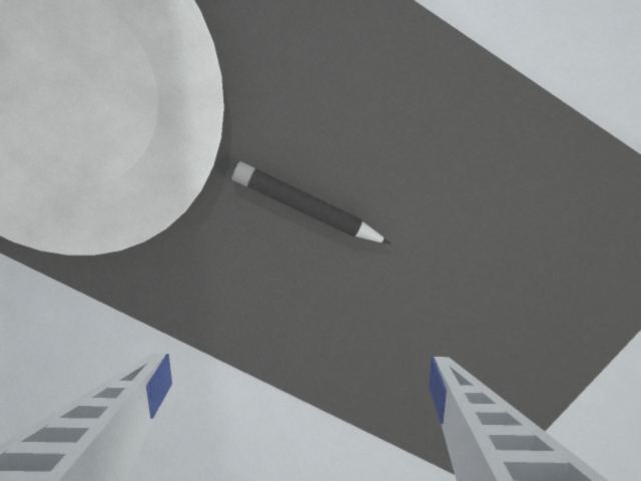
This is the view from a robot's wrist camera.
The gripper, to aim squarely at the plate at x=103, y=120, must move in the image up.
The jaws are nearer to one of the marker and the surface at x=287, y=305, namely the marker.
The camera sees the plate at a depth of 34 cm.
